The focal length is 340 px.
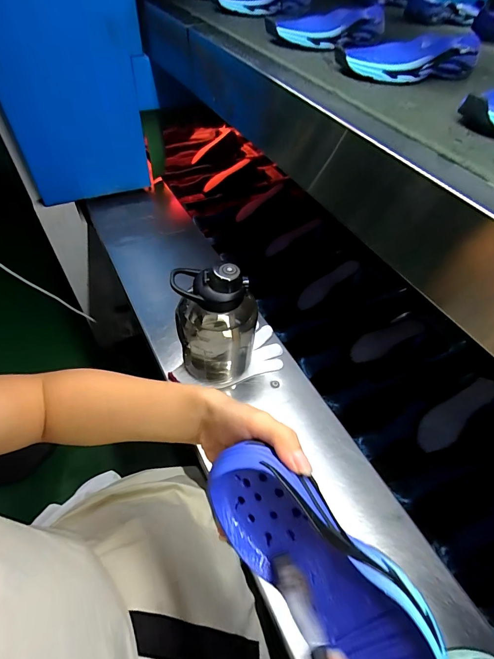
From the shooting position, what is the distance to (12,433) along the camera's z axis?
0.922 ft

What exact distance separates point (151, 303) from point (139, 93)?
1.712 feet

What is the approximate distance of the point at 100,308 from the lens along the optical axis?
4.120 feet

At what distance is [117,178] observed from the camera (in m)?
1.172

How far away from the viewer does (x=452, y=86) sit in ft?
1.649

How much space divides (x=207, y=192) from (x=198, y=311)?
2.410ft

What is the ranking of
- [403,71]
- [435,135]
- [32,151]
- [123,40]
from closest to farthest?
[435,135]
[403,71]
[123,40]
[32,151]

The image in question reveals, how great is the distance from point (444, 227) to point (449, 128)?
0.280 meters

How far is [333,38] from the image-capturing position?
558 mm

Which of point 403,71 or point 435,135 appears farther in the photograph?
point 403,71

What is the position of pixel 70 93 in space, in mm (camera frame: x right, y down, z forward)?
(-431, -577, 856)

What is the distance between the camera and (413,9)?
2.657ft

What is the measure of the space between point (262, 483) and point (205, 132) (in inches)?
57.28

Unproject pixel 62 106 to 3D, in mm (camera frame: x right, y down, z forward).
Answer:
(-485, -583, 918)

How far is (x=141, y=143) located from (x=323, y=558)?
1123mm

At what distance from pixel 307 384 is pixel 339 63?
50.5cm

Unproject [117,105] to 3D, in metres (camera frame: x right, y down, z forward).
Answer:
(-0.324, -0.557, 0.871)

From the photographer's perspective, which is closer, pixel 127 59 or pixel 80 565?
pixel 80 565

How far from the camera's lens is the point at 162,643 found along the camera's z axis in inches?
12.18

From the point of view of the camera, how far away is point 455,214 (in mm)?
600

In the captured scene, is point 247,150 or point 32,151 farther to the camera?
point 247,150

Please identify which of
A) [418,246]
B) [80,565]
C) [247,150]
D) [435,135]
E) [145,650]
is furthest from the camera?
[247,150]

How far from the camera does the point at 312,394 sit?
62.6cm
